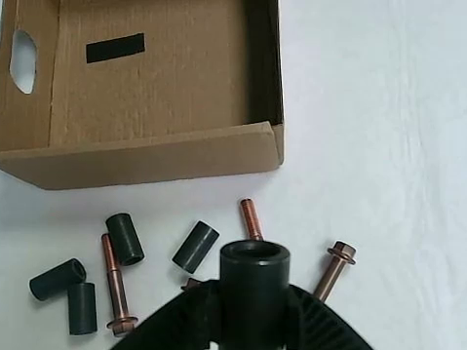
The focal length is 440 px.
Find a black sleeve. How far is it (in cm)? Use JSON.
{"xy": [253, 283], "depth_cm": 12.5}
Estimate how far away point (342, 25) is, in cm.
33.4
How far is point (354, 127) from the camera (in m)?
0.32
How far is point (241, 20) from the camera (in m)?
0.34
